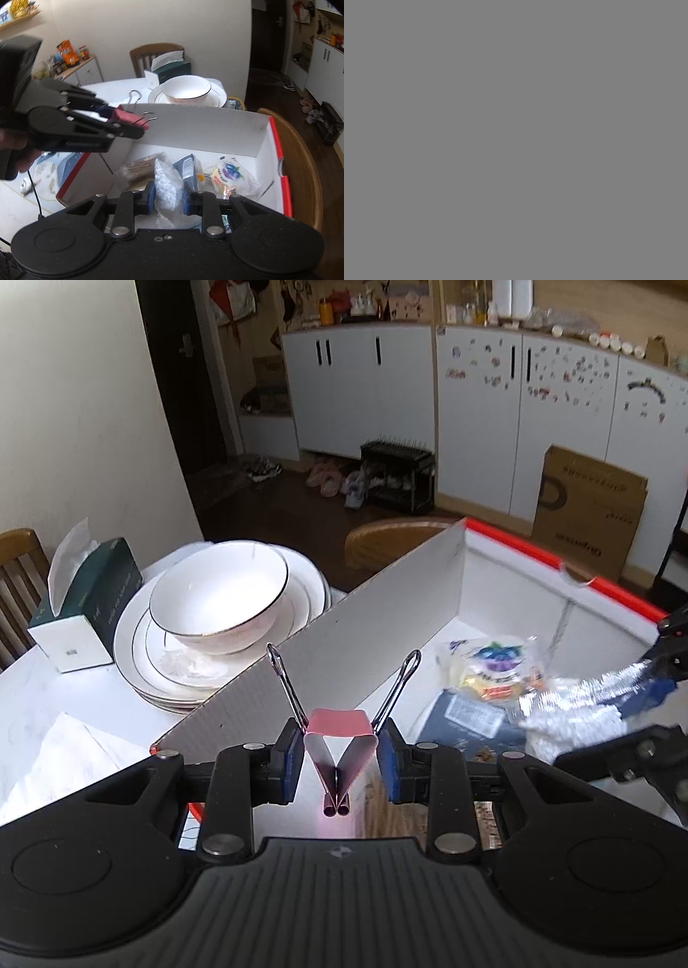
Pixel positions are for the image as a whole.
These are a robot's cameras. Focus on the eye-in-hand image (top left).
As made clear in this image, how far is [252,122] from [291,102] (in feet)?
7.149

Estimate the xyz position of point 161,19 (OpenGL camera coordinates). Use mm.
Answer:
(-50, 930, -895)

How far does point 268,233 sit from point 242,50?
1.303 m

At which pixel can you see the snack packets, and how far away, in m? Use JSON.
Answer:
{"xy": [227, 174], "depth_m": 0.231}

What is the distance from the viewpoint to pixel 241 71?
1092 mm

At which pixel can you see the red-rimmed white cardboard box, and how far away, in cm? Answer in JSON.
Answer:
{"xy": [193, 129], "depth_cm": 29.6}

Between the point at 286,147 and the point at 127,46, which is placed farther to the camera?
the point at 127,46

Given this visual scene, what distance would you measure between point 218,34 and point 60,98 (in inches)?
46.82

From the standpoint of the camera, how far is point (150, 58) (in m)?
1.148

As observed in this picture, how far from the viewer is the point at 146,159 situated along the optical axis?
0.870ft

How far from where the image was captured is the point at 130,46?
109.5 centimetres

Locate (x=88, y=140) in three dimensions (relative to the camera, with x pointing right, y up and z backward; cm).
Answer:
(-7.1, 0.6, -12.9)

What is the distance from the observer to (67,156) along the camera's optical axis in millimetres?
379

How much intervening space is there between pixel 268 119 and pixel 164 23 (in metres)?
1.121

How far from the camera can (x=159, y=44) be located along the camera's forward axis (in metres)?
1.017

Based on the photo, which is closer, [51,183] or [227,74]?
[51,183]

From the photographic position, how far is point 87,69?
1112mm

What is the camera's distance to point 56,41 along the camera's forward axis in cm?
98.3
